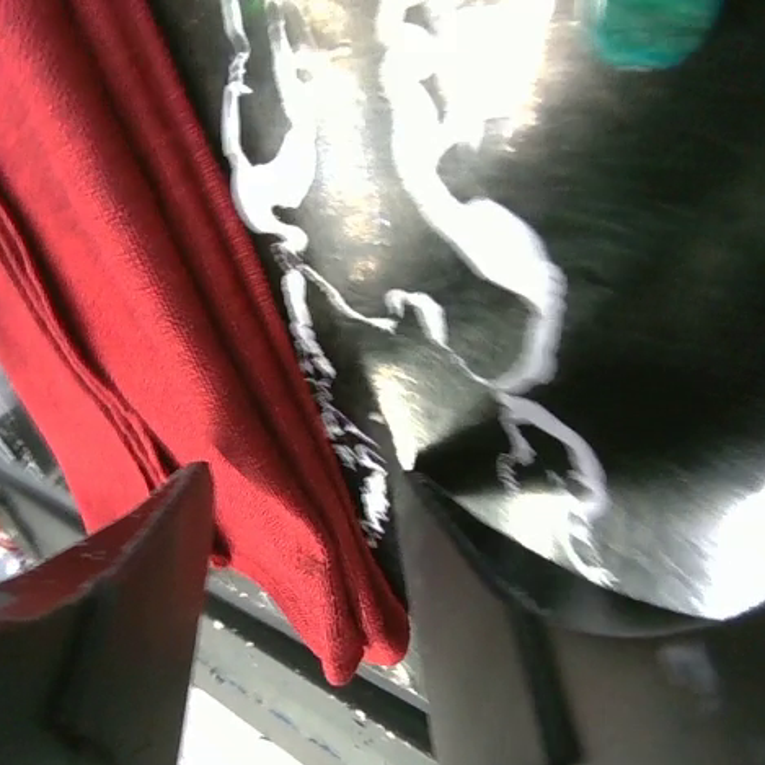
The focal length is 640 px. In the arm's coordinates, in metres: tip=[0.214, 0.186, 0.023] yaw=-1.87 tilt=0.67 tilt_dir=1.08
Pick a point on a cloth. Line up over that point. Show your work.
Cloth: pixel (30, 131)
Going straight down, the gripper lands at: (322, 458)
Error right in the image ≈ -0.073 m
Error up in the image ≈ 0.064 m
Image right, in the arm's axes = (cos(yaw), sin(yaw)) = (cos(-1.87), sin(-1.87)) = (-0.295, -0.956)
Image up, in the arm's axes = (-sin(yaw), cos(yaw)) = (0.956, -0.295)
Move = error right × image right + error up × image up = -0.073 × (-0.295, -0.956) + 0.064 × (0.956, -0.295) = (0.083, 0.051) m
Target = tip + move = (0.214, 0.186) + (0.083, 0.051) = (0.297, 0.237) m
Length of the move = √(0.083² + 0.051²) = 0.097 m
Lined up before moving (within 0.02 m)? 0.097 ≥ 0.02, so no
